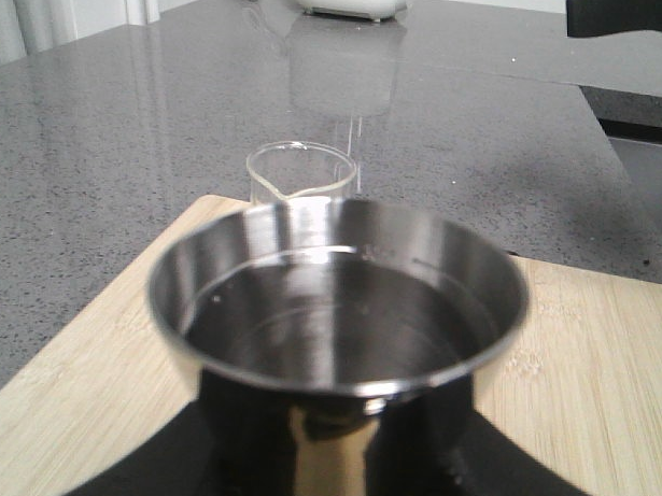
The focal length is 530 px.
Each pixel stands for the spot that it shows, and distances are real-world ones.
What's the spatial distance between pixel (170, 183) and pixel (313, 269)?
29.3 cm

how far away is pixel (39, 352) from pixel (431, 198)
26.9 cm

Estimate the distance from the camera to pixel (39, 352).
21.6 cm

Work out whether pixel (313, 269) or pixel (552, 443) is the more distant one.
pixel (552, 443)

